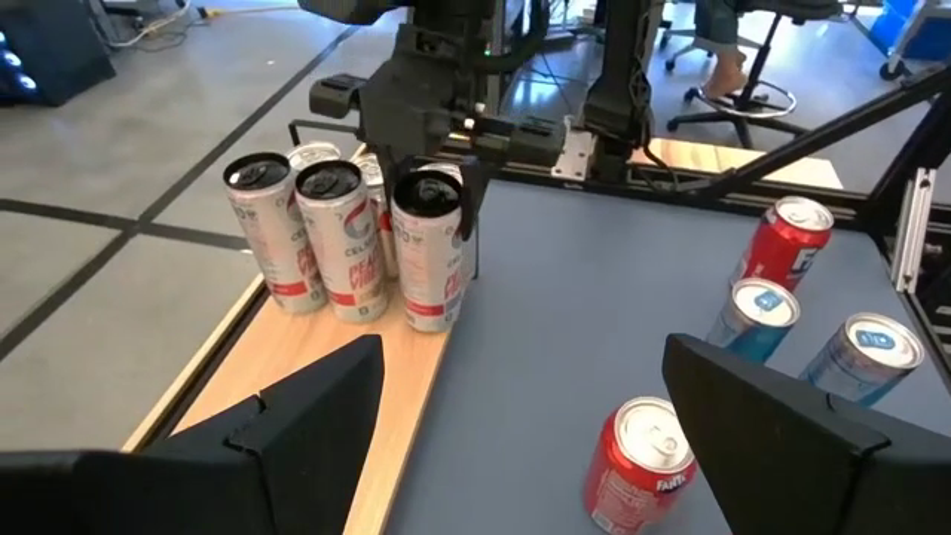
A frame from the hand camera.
**Question:** After a vertical flip (top swapped with bottom), which half of the image would the red can @ 642,470 be in, right or left?
**Answer:** right

**Question:** Of the silver can @ 870,355 or the red can @ 642,470, which one would someone be wrong to call the one on the left in this photo?
**Answer:** the silver can

**Question:** Measuring the white can @ 427,213's sideways offset from the gripper along the camera's left-to-right axis, is it negative or positive?
**Answer:** negative

**Question:** With 12 o'clock as straight ahead, which is closer to the direction of the slim can @ 259,176 for a viewer in front of the camera looking back at it: 3 o'clock or 9 o'clock?
**Answer:** 3 o'clock

**Question:** For someone standing in front of the camera and facing it, is the silver can @ 870,355 to their left or right?
**Answer:** left

**Question:** Would a hand coming straight in from the right edge of the frame pass the slim can @ 259,176's horizontal position before reaching the white can @ 427,213's?
**Answer:** no

